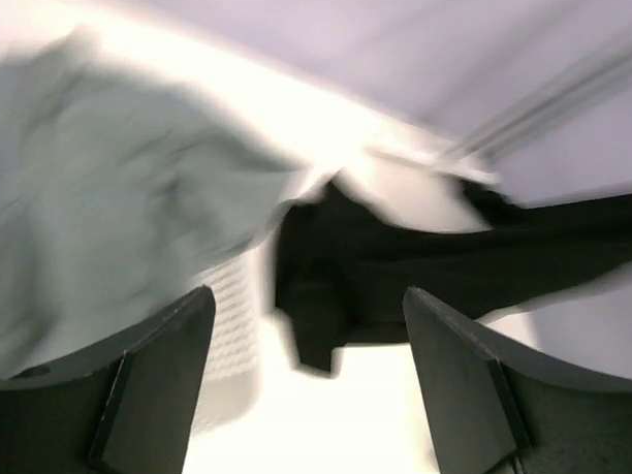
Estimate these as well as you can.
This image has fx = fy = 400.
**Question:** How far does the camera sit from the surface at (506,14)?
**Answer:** Looks like 0.683 m.

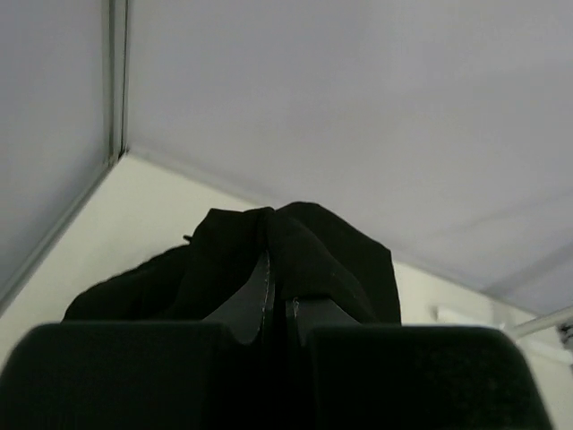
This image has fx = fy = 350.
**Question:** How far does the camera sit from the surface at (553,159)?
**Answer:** Looks like 0.577 m.

